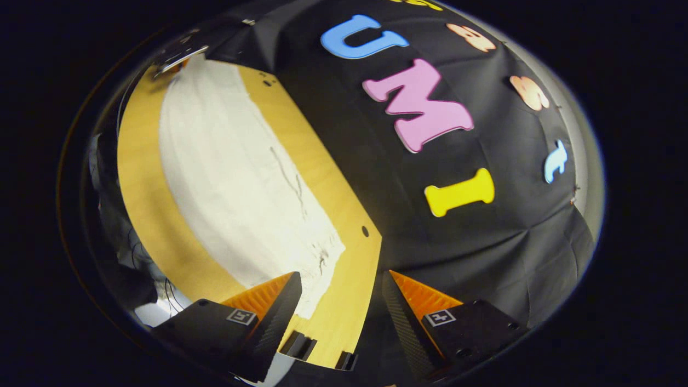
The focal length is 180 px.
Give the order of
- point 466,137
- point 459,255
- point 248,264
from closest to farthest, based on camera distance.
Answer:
point 248,264 < point 466,137 < point 459,255

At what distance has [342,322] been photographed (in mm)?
316

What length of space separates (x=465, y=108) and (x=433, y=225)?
0.550 meters

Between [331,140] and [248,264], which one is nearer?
[248,264]

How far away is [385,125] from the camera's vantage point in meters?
0.582

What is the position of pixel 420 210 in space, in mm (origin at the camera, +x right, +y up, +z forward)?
(318, -77, 673)

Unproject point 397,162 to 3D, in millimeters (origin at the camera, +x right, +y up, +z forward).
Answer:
(203, 133, 629)

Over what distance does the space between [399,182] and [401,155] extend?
0.391 ft

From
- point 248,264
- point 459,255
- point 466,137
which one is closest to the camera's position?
point 248,264

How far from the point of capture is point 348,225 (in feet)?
1.984

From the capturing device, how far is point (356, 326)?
34.4 centimetres

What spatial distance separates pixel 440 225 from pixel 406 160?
1.134ft

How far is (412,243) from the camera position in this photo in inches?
30.15

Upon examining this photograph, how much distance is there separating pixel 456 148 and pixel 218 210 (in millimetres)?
688

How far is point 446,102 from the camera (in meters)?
0.443

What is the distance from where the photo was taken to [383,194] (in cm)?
72.5

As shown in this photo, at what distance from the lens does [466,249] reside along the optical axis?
645 mm

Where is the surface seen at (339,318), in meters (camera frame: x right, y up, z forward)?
(-0.010, -0.334, 0.315)

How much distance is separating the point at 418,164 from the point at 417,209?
0.215m

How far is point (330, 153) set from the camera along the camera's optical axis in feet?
2.456

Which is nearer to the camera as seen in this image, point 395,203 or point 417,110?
point 417,110

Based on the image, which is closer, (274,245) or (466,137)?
(274,245)

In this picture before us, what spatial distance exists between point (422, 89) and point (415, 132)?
0.187m
